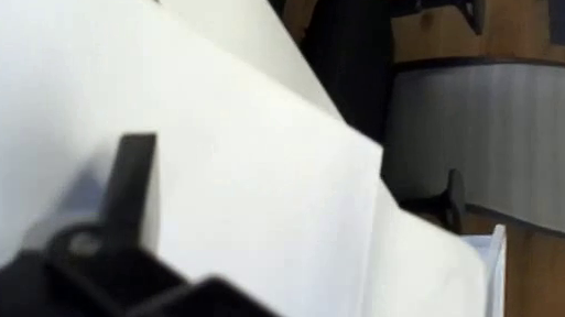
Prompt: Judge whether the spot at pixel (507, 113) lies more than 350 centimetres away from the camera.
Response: no

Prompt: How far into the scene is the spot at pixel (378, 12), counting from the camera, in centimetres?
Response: 179.0 centimetres

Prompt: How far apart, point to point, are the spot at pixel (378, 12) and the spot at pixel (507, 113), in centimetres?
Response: 34.8 centimetres

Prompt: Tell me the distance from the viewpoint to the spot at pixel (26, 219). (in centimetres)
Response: 15.1 centimetres

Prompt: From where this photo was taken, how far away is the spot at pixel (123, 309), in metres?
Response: 0.098 metres

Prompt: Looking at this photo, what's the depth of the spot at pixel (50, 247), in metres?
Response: 0.113 metres

